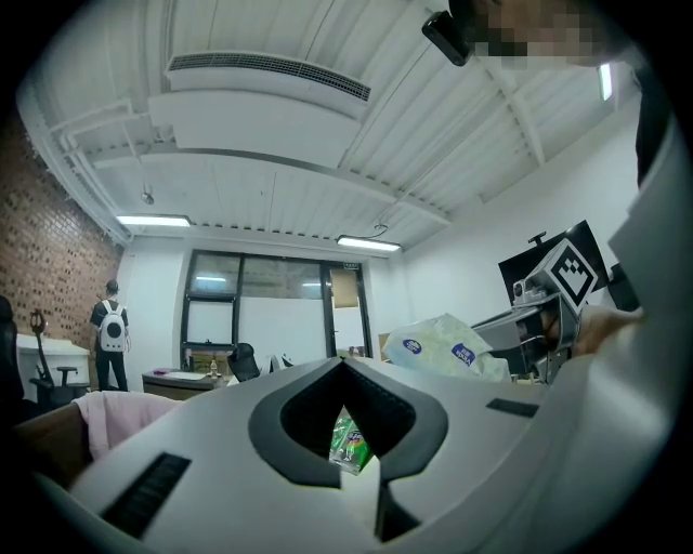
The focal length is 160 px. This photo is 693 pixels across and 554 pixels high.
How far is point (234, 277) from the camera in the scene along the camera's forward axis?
2690mm

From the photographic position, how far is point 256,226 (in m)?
2.64

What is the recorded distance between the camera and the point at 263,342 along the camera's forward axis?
8.610 feet

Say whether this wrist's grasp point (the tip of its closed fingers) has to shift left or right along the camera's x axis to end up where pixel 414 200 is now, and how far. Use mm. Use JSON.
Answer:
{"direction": "right", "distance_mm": 1084}

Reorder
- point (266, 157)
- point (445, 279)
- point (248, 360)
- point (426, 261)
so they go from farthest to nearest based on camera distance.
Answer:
1. point (426, 261)
2. point (445, 279)
3. point (248, 360)
4. point (266, 157)

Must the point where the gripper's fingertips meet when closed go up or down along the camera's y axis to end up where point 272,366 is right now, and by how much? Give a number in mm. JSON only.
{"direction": "down", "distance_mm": 922}

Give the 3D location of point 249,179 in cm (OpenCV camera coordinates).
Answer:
(-121.1, -123.0, 168.5)

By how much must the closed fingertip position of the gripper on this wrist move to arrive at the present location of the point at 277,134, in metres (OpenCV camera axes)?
(-0.539, -1.155, 0.855)

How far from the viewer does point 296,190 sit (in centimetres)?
203.7

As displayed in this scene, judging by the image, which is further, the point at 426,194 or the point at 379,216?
the point at 379,216

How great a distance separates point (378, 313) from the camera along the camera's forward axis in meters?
3.54

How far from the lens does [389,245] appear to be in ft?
9.84

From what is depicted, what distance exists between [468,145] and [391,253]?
2.87m

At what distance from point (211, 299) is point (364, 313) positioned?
307.4 cm

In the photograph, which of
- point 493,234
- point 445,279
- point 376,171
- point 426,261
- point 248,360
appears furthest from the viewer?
point 426,261

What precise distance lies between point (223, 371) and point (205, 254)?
2.14 m

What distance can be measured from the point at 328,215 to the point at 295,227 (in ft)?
2.28

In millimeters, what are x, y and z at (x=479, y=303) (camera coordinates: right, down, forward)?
(2345, 467, 2414)

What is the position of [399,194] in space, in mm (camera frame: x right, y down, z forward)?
(798, -1271, 2273)

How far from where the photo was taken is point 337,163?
4.443ft

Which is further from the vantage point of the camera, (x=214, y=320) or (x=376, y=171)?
(x=214, y=320)

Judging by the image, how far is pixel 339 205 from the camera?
242.6 centimetres

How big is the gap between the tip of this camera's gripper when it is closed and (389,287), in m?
3.93

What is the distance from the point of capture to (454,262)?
2857mm

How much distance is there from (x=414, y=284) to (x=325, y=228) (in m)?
2.38

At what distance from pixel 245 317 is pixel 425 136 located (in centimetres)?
376.1

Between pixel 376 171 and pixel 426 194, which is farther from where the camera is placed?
pixel 426 194
